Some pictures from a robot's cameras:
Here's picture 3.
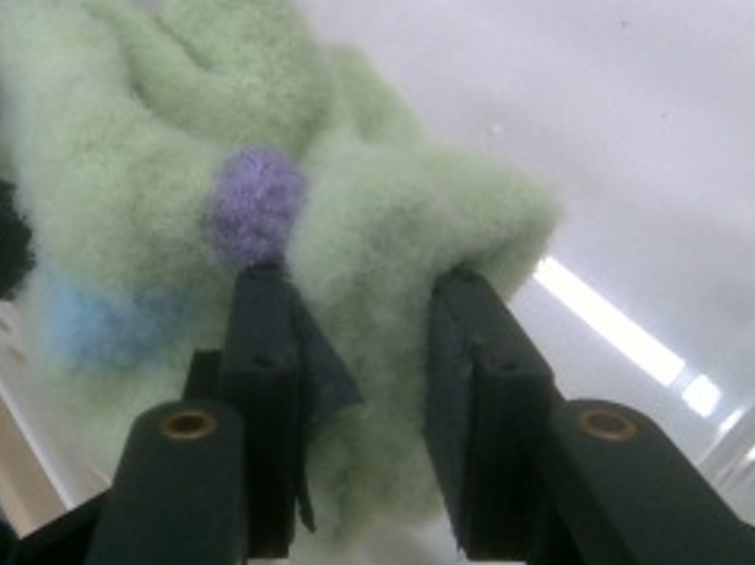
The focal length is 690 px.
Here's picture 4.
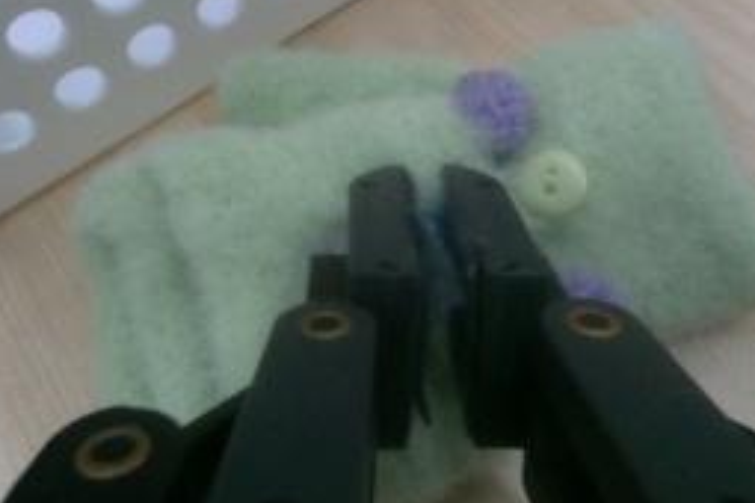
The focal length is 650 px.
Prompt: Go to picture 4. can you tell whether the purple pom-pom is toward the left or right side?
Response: right

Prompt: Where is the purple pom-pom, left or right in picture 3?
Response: left

